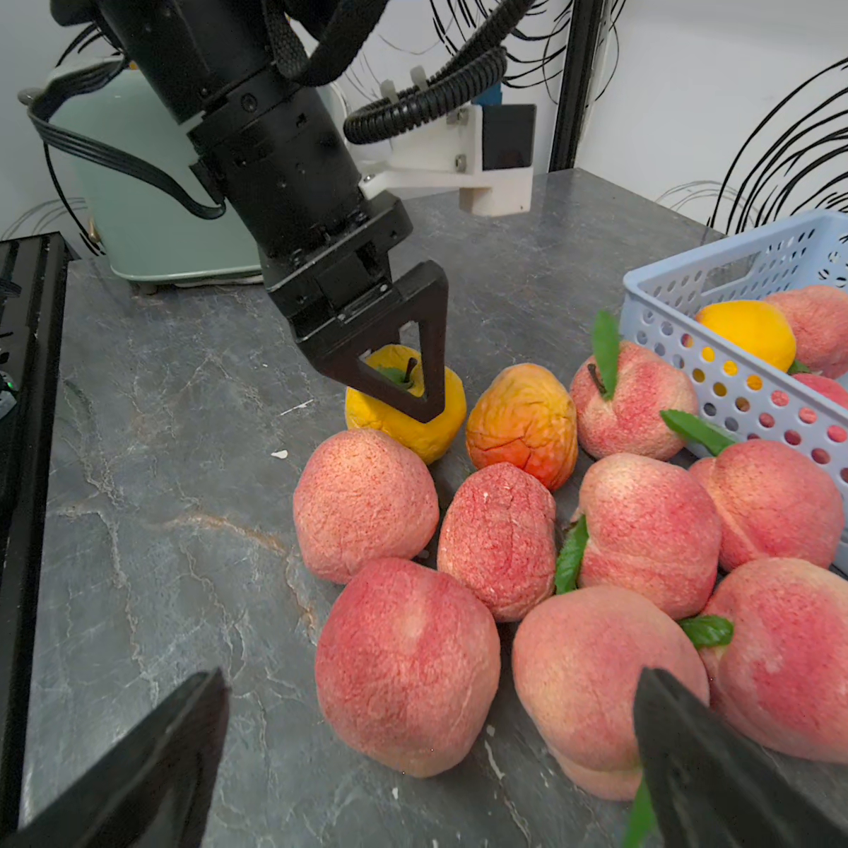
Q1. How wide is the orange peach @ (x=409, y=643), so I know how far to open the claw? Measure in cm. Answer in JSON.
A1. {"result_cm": 6.6}

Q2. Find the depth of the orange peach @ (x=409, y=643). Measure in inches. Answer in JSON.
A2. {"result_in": 6.5}

